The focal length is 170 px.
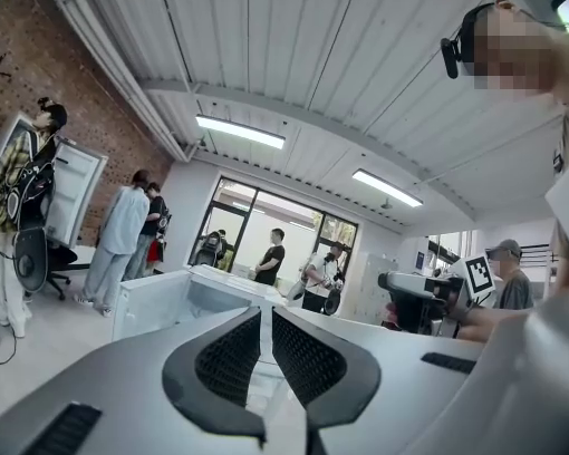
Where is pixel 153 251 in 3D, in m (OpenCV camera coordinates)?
(-2.464, 0.469, 2.628)

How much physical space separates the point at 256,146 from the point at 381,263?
352.1cm

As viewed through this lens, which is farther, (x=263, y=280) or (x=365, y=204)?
(x=365, y=204)

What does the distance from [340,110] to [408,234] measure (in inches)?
144.17

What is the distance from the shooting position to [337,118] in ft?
5.837

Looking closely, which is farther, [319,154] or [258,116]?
[319,154]

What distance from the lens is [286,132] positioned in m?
2.259

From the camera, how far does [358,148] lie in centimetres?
191.1

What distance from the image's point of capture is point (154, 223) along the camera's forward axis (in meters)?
1.975

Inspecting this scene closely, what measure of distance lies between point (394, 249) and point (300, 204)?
8.877ft

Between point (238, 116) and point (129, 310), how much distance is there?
2628 millimetres

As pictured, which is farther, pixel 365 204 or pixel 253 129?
pixel 365 204

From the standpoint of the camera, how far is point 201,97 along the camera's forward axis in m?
1.630

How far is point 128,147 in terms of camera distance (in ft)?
6.247

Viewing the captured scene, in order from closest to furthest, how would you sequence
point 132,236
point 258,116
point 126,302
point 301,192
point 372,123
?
1. point 126,302
2. point 132,236
3. point 372,123
4. point 258,116
5. point 301,192

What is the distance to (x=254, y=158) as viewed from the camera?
10.617 ft

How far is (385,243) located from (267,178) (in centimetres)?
331.2

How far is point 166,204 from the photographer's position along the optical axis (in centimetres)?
320.6

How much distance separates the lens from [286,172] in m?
3.458

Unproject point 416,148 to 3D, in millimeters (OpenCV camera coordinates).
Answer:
(1686, -974, 1743)

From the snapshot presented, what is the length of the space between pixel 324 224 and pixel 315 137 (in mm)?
2280

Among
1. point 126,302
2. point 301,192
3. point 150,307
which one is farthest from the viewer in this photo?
point 301,192

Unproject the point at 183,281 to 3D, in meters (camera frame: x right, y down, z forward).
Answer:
(-0.397, 0.219, 0.582)
